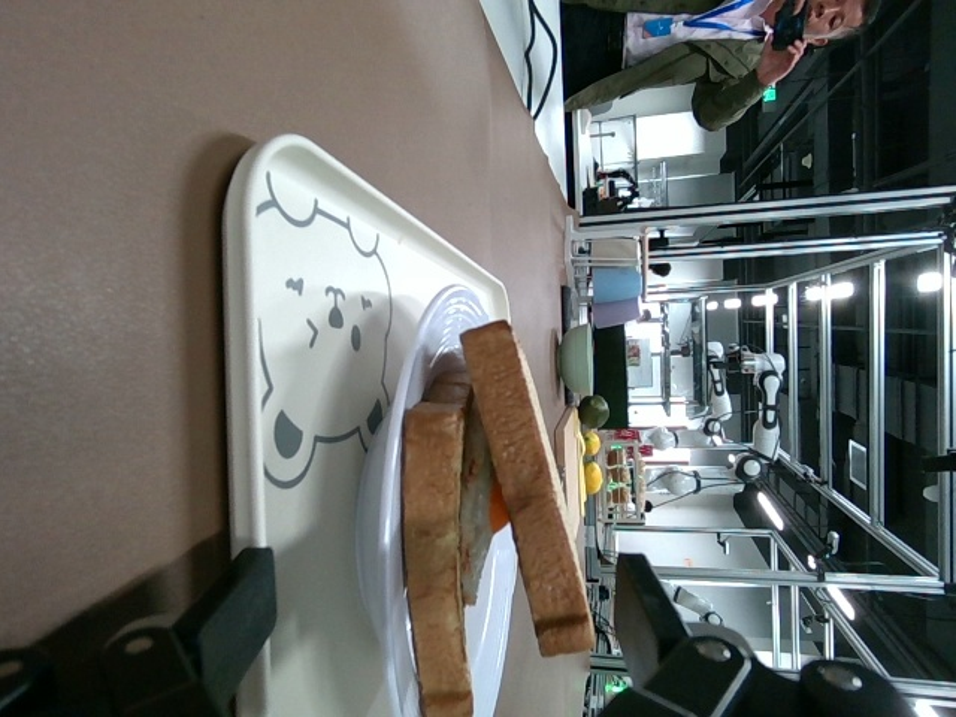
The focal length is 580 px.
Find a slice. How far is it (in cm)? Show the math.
Location: (526, 490)
Edge pixels: (488, 325), (572, 652)
Apparent span = √((572 - 488)² + (652 - 325)²) = 338 px
True span ≈ 11.8 cm
Distance = focal length × true span / apparent span = 580 × 11.8 / 338 = 20.2 cm
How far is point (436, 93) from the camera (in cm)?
37.5
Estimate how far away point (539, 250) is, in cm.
84.5
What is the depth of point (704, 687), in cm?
9.4
